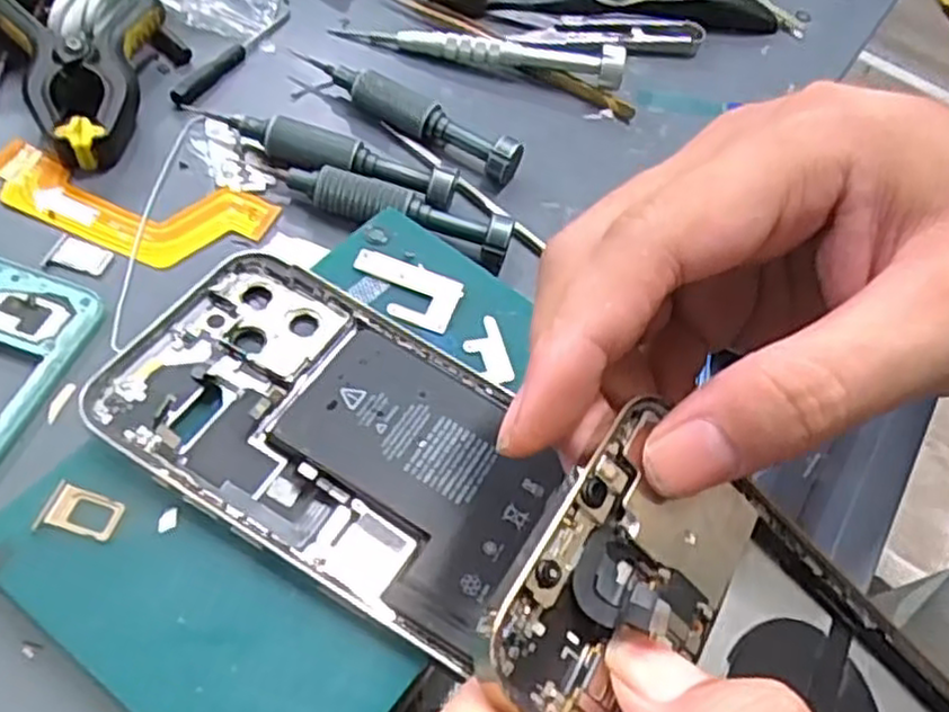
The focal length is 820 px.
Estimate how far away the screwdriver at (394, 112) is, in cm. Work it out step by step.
Opposite edges: (294, 51), (516, 173)
Real span across the view ≈ 10.3 cm
Span in the image = √((516 - 294)² + (173 - 51)²) = 253 px
Depth = focal length · real span / span in the image = 820 · 10.3 / 253 = 33.4 cm
